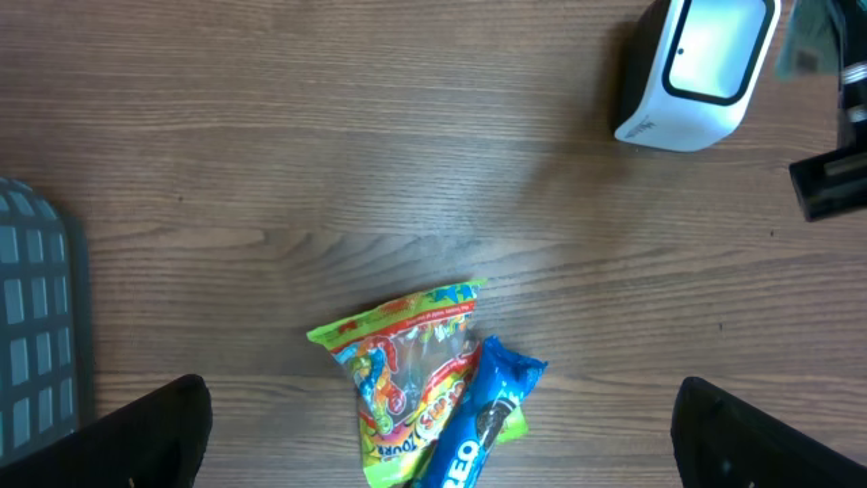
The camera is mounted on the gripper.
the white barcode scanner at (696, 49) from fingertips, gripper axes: 20.4 cm right, 6.0 cm up and 30.3 cm forward
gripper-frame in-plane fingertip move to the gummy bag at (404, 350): 2.3 cm left and 14.3 cm down
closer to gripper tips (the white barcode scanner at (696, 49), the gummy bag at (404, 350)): The gummy bag
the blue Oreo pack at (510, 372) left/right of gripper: Right
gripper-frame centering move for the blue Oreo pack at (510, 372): 5.8 cm right and 16.6 cm down
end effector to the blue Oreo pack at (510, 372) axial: 19.3 cm
